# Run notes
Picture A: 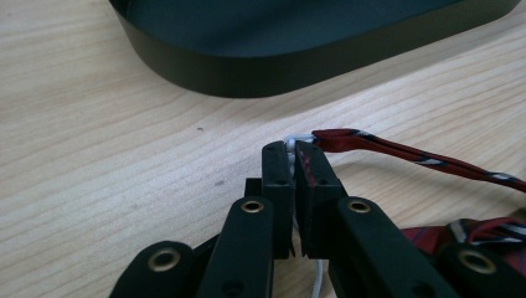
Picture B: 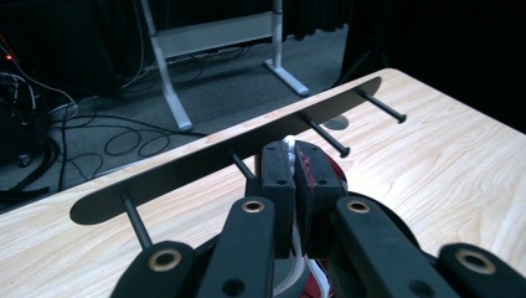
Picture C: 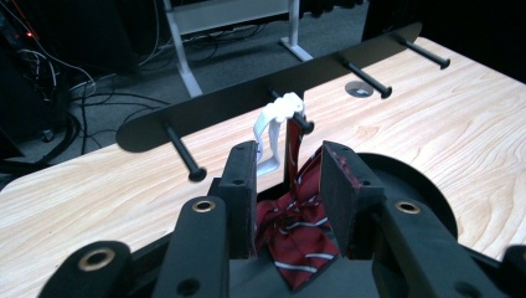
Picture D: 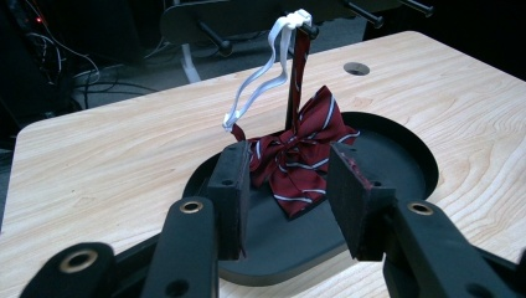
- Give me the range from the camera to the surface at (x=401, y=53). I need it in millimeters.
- About 559 mm
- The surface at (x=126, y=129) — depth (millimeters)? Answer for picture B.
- About 1454 mm
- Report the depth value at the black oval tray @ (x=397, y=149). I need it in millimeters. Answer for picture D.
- About 363 mm
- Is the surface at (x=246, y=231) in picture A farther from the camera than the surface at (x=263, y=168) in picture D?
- No
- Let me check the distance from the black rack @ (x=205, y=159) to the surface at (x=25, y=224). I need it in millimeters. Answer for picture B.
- About 338 mm
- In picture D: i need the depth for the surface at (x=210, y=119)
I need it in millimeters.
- About 403 mm
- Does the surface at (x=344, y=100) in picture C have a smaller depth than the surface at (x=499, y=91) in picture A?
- No
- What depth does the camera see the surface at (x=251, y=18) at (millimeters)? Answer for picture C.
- About 1618 mm
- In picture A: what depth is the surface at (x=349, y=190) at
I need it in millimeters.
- About 123 mm
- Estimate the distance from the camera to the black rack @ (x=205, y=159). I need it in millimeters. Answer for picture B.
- About 165 mm
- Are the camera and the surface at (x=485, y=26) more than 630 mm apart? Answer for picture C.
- Yes
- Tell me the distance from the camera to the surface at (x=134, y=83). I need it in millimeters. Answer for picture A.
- About 147 mm
